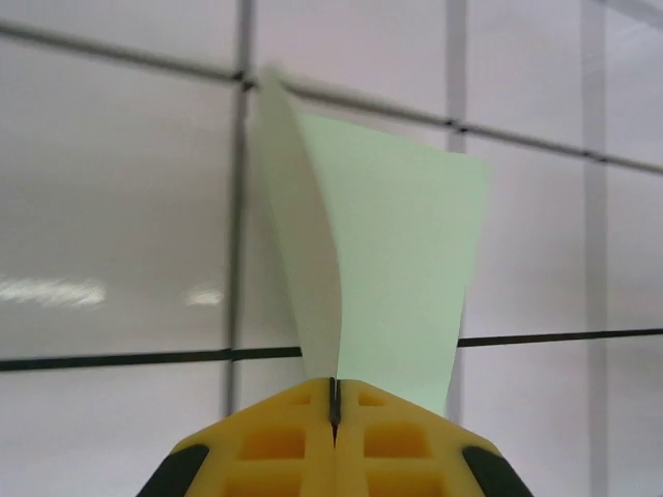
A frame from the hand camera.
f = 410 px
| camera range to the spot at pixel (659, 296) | 25.3 centimetres |
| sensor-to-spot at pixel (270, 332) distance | 15.3 centimetres |
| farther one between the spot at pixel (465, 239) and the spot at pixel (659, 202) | the spot at pixel (659, 202) |
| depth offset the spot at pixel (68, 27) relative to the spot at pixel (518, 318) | -7.3 centimetres |
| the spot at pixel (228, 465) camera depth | 5.9 centimetres |
